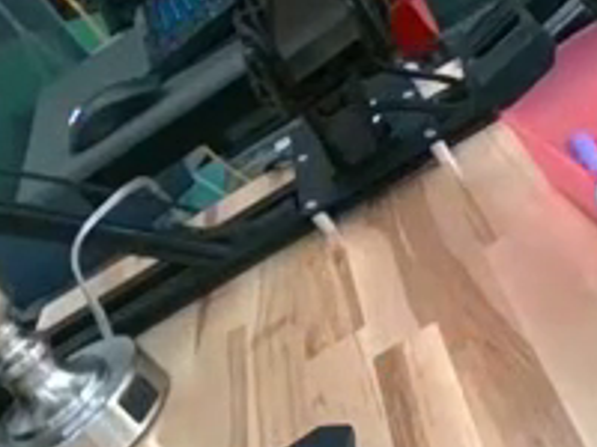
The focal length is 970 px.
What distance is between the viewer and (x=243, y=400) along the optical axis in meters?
0.629

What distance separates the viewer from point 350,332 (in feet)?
2.031

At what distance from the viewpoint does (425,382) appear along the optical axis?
525mm

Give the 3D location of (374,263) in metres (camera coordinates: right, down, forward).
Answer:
(0.055, 0.028, 0.676)

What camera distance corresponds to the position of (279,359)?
2.118 feet

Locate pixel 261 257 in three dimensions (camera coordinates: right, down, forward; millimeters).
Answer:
(-26, 29, 796)

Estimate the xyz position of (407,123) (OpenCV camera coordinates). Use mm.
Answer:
(90, -80, 786)

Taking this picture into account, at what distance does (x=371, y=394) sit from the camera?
0.549 meters

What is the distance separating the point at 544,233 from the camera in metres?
0.573

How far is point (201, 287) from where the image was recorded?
80.5cm

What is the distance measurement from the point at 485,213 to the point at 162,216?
0.308m

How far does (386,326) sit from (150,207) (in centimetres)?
30.9

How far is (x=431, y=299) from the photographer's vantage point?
1.936 ft

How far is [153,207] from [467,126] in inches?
10.62

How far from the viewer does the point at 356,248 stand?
2.325 feet
